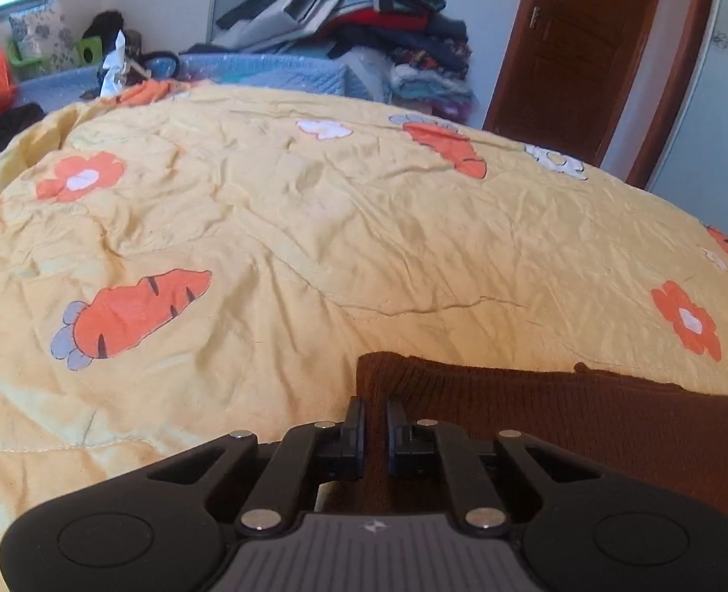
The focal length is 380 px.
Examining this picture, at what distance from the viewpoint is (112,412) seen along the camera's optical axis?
136 mm

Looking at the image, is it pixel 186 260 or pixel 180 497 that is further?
pixel 186 260

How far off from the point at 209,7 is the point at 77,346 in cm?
256.6

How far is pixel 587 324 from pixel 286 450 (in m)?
0.227

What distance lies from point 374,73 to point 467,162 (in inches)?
58.43

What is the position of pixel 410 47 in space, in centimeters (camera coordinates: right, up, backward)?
(21.2, 120.2, -156.4)

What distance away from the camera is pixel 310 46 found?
1479 millimetres

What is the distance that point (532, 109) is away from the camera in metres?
2.078

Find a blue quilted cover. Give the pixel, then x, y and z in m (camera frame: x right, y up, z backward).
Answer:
(276, 74), at (-0.177, 0.448, -0.668)

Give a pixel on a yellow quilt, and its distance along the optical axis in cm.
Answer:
(327, 229), 25.5 cm

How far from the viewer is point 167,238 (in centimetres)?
22.5

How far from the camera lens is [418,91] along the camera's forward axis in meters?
1.708

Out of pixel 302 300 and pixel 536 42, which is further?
pixel 536 42

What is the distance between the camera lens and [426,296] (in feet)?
0.736

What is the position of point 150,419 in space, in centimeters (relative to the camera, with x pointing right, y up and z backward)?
(-9.1, -5.1, -13.9)

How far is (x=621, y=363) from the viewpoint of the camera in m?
0.210

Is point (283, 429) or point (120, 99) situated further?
point (120, 99)

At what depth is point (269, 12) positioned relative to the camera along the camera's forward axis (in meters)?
1.272

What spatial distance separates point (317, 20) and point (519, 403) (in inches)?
67.18
